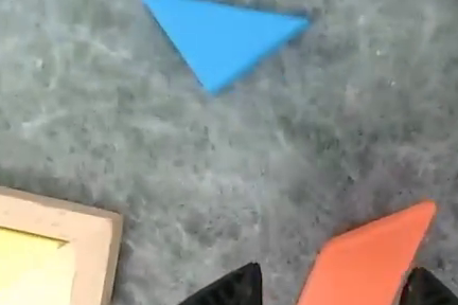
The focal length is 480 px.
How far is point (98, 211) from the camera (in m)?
0.15
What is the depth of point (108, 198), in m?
0.15
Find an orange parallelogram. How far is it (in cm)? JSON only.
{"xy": [353, 284], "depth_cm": 14.5}
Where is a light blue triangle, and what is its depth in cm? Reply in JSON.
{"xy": [219, 32], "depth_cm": 13.3}
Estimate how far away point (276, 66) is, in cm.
14.2
